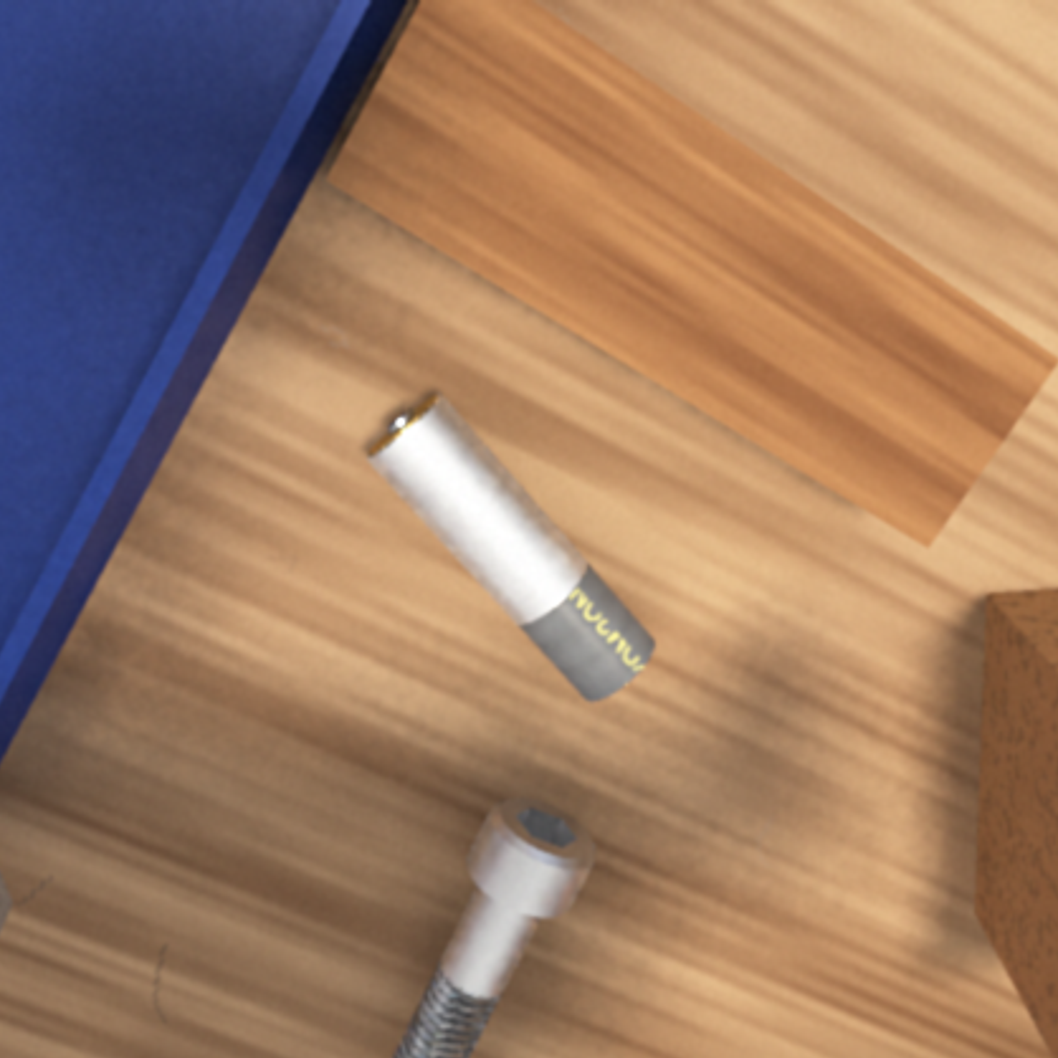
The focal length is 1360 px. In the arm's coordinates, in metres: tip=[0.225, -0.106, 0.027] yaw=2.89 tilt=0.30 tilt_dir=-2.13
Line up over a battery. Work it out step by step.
Battery: at (512, 547)
Where the gripper would land: (551, 592)
Offset right in the picture: about -0.005 m
Offset up in the picture: about 0.007 m
Picture right, in the arm's axes = (cos(yaw), sin(yaw)) = (cos(2.89), sin(2.89)) = (-0.969, 0.249)
Picture up, in the arm's axes = (-sin(yaw), cos(yaw)) = (-0.249, -0.969)
Move = offset right * picture right + offset up * picture up = -0.005 * (-0.969, 0.249) + 0.007 * (-0.249, -0.969) = (0.003, -0.008) m
Goal = tip + move = (0.225, -0.106) + (0.003, -0.008) = (0.228, -0.114) m
Length of the move = sqrt(0.003^2 + (-0.008)^2) = 0.009 m
Lined up to begin with (within 0.02 m)? 0.009 < 0.02, so yes
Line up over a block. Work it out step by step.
Block: at (687, 256)
Where the gripper would land: (551, 592)
Offset right in the picture: about 0.018 m
Offset up in the picture: about 0.049 m
Picture right, in the arm's axes = (cos(yaw), sin(yaw)) = (cos(2.89), sin(2.89)) = (-0.969, 0.249)
Picture up, in the arm's axes = (-sin(yaw), cos(yaw)) = (-0.249, -0.969)
Move = offset right * picture right + offset up * picture up = 0.018 * (-0.969, 0.249) + 0.049 * (-0.249, -0.969) = (-0.030, -0.043) m
Goal = tip + move = (0.225, -0.106) + (-0.030, -0.043) = (0.195, -0.149) m
Length of the move = sqrt((-0.030)^2 + (-0.043)^2) = 0.052 m
Lined up to begin with (within 0.02 m)? 0.052 >= 0.02, so no
